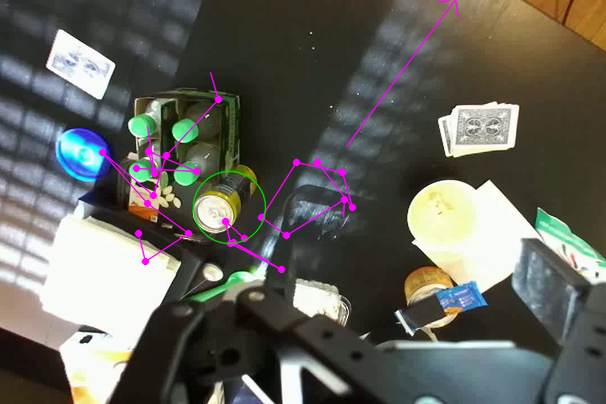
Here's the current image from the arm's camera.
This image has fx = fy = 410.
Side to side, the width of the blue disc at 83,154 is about 93 mm.
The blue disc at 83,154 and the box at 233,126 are 273 mm apart.
